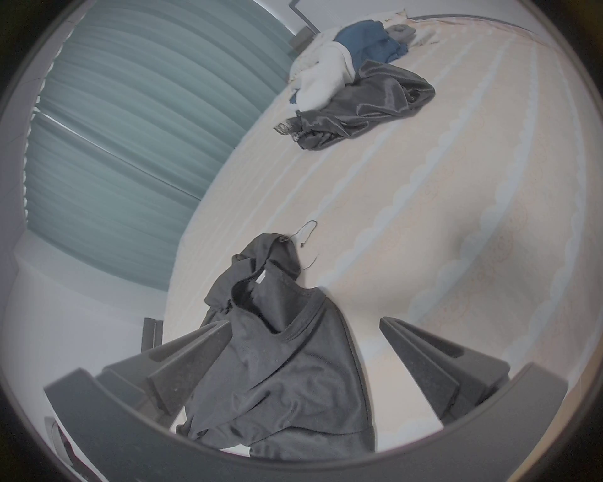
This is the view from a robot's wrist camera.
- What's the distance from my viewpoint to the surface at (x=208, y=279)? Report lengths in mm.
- Estimated at 394 millimeters.
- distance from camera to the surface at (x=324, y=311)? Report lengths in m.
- Around 0.145 meters.
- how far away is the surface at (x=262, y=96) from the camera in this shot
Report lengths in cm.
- Its depth is about 105.3 centimeters.
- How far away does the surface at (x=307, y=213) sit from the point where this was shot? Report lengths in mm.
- I'd estimate 219 millimeters.
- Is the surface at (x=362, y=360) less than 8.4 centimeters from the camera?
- nope
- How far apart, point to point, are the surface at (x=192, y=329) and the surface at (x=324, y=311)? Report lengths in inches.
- The distance is about 17.3 inches.
